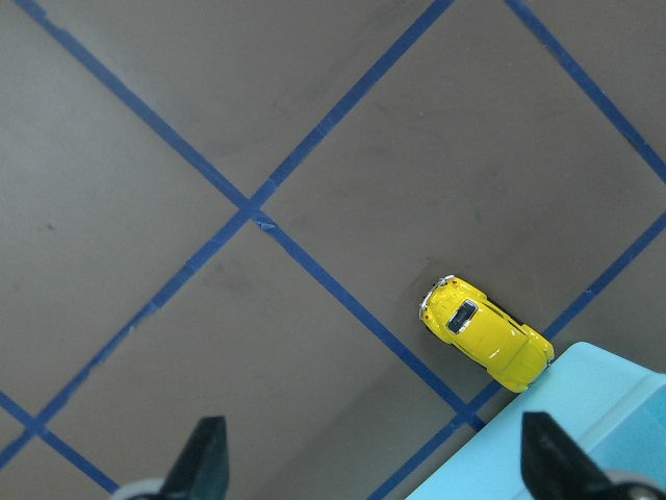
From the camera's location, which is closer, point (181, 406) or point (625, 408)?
point (625, 408)

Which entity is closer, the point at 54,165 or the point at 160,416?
the point at 54,165

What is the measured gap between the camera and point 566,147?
0.359 meters

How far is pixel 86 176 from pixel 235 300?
0.139 meters

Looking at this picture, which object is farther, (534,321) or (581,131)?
(534,321)

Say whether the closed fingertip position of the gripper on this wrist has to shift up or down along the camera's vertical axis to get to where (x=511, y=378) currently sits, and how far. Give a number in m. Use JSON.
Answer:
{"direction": "down", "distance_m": 0.038}

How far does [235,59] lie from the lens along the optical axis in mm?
339

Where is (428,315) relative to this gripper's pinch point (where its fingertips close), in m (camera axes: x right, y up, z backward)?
(0.056, 0.009, -0.200)

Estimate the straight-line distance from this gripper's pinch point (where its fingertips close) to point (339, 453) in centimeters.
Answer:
25.3

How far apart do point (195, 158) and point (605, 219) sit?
1.024 feet

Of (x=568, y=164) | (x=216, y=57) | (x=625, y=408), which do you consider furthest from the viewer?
(x=568, y=164)

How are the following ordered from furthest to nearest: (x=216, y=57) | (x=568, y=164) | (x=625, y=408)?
1. (x=568, y=164)
2. (x=216, y=57)
3. (x=625, y=408)

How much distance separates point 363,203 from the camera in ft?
1.177

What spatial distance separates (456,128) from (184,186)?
0.667ft

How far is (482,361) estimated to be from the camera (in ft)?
1.149

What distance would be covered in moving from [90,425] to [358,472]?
0.216 m

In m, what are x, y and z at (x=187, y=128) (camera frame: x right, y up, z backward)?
(-0.108, 0.085, -0.345)

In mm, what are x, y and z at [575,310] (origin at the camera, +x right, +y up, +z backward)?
(187, -51, -380)

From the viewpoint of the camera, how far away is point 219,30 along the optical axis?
335 millimetres

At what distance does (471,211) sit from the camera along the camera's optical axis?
364mm

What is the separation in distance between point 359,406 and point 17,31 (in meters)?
0.369

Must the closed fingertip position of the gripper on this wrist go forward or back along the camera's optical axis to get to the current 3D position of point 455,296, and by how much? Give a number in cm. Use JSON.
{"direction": "forward", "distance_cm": 19.2}

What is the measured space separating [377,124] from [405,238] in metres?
0.087

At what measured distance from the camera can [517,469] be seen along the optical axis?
0.325 m

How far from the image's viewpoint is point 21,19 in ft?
1.077

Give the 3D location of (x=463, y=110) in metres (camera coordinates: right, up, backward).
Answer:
(0.091, 0.099, -0.351)

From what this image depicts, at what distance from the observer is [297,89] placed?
344mm
